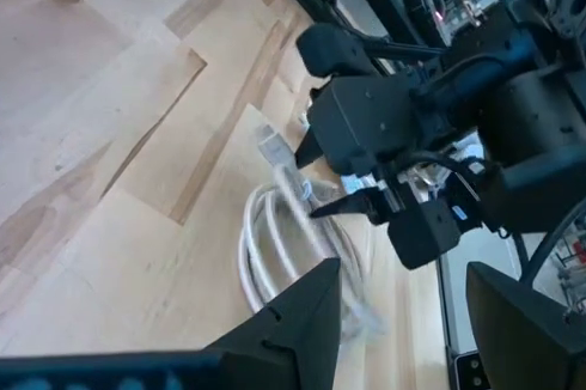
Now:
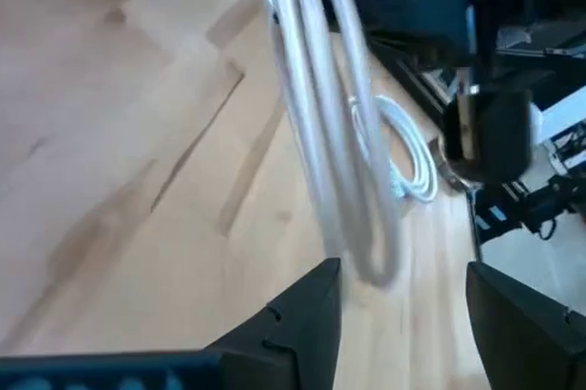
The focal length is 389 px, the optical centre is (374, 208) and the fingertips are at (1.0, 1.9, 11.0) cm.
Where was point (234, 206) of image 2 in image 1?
[193, 192]
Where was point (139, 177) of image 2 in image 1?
[92, 160]
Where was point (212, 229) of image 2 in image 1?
[166, 217]
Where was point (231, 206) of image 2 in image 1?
[189, 192]
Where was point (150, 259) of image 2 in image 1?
[99, 245]
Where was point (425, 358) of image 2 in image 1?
[381, 349]
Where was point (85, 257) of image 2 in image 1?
[27, 242]
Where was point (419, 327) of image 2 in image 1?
[376, 320]
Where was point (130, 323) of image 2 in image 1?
[76, 311]
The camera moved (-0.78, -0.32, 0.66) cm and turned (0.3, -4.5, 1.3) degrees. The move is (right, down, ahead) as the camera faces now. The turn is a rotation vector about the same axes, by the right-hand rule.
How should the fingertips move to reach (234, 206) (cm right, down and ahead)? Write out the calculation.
In image 1: (193, 192)
Lens distortion: small
Without the rotation = (193, 192) rotated by (-0.3, 4.5, -1.3) degrees = (229, 198)
Shift in y = 198 − 206 = -8 px, too small to triangulate
Depth by eye ≈ 25.1 cm
Right of the camera = (x − centre x) × depth / focal length = (234 − 374) × 25.1 / 389 = -9.0 cm
Down from the camera = (y − centre y) × depth / focal length = (206 − 208) × 25.1 / 389 = -0.1 cm
From the fingertips = (right, down, depth) − fingertips = (-9.0, -0.1, 25.1) − (1.0, 1.9, 11.0) = (-10.0, -2.0, 14.1) cm
Is that point where the fingertips would close? no
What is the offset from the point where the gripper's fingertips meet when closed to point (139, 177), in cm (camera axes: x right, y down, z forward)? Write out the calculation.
In image 1: (92, 160)
Lens distortion: small
Without the rotation = (92, 160) rotated by (-0.3, 4.5, -1.3) degrees = (135, 170)
Shift in y = 170 − 177 = -7 px, too small to triangulate
Depth by eye ≈ 21.0 cm
Right of the camera = (x − centre x) × depth / focal length = (139 − 374) × 21.0 / 389 = -12.7 cm
Down from the camera = (y − centre y) × depth / focal length = (177 − 208) × 21.0 / 389 = -1.7 cm
From the fingertips = (right, down, depth) − fingertips = (-12.7, -1.7, 21.0) − (1.0, 1.9, 11.0) = (-13.7, -3.6, 10.0) cm
Is that point where the fingertips would close? no
